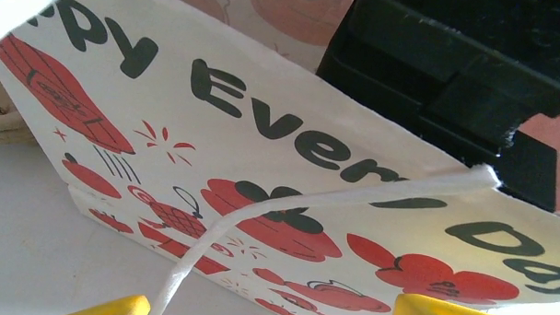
Q: Keeping the gripper still, would the bag seen at (174, 123) need to go left to be in line with it?
A: no
Q: gripper goes 2 centimeters forward, fingertips past the bag seen at (174, 123)?
A: no
